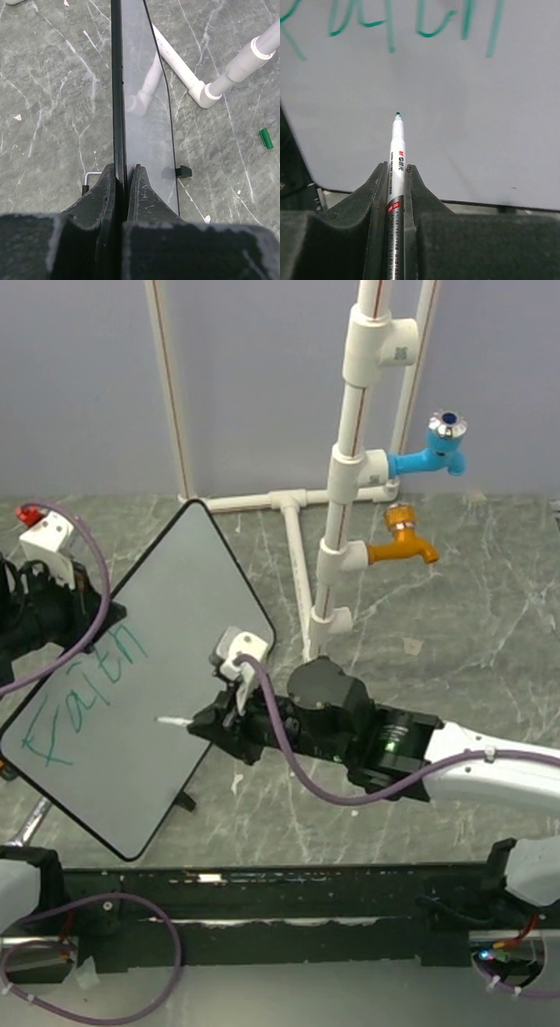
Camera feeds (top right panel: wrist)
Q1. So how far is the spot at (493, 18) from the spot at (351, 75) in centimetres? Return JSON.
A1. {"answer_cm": 13.2}

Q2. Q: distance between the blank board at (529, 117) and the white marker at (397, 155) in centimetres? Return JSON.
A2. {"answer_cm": 14.8}

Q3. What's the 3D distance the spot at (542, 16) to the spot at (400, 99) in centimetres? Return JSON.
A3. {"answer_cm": 13.2}

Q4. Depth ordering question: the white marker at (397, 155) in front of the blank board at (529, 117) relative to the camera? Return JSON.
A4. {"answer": true}

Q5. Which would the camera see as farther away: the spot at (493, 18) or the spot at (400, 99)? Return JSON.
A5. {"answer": "spot at (400, 99)"}

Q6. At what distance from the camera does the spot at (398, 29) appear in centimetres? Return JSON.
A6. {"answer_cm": 20.6}

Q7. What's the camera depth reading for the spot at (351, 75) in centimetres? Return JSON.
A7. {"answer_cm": 23.6}

